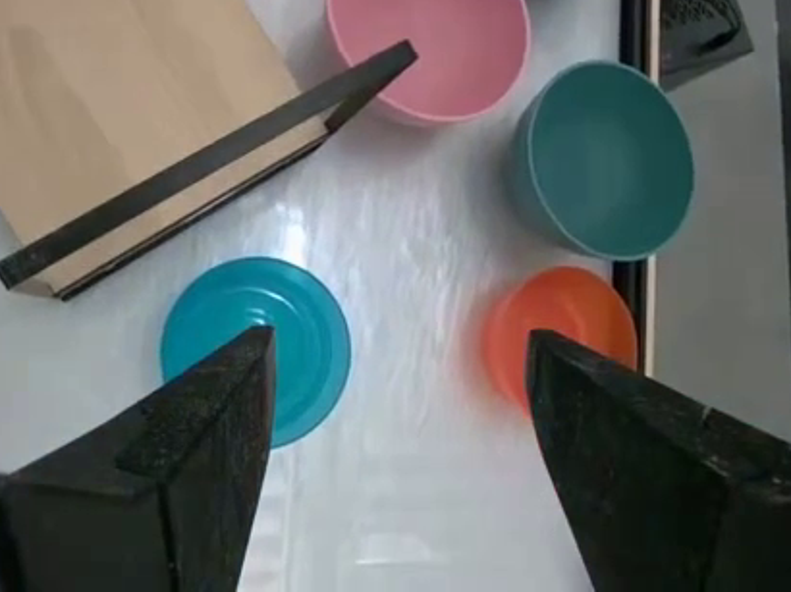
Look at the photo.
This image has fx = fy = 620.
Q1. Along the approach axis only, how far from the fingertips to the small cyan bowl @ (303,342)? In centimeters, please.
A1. 29.4 cm

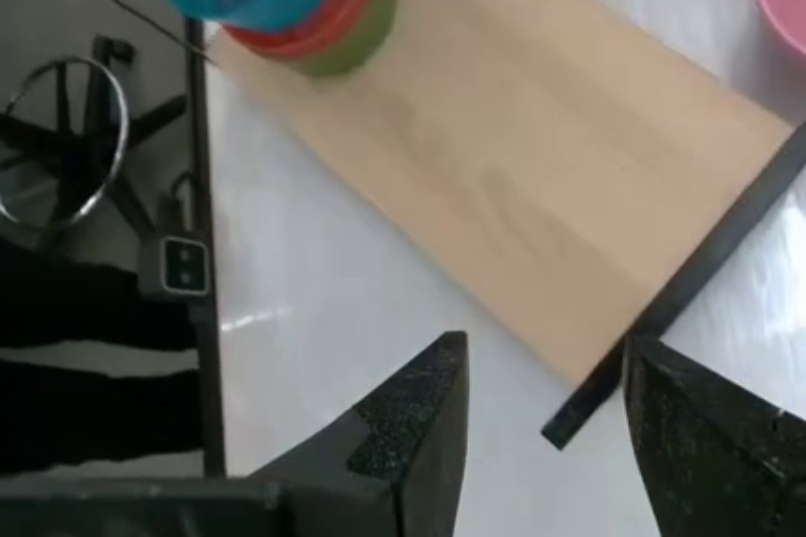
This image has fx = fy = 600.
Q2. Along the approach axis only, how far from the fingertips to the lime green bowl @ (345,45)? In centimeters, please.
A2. 33.4 cm

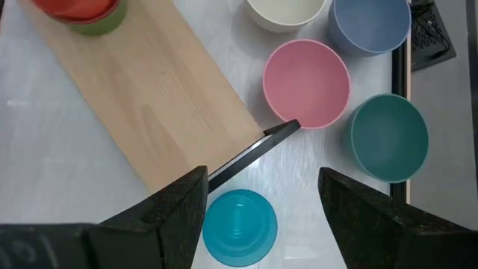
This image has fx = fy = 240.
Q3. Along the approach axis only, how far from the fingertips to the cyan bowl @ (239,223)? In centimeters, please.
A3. 24.9 cm

